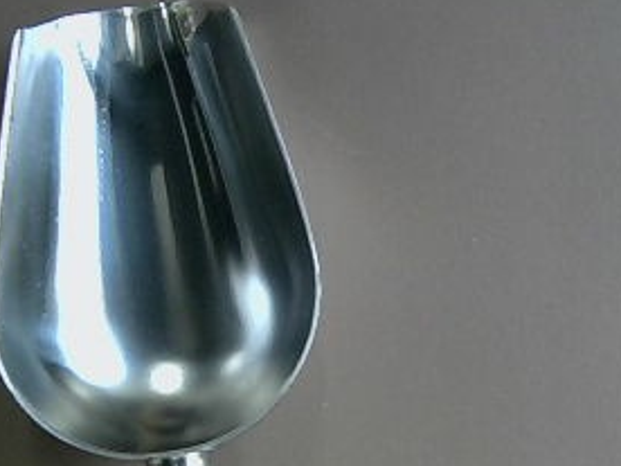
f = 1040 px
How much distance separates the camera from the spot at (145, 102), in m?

0.332 meters.

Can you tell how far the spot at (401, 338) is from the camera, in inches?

13.3 inches.

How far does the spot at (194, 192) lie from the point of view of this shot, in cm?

32.3 centimeters.

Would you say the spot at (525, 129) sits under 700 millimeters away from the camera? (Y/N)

Y.

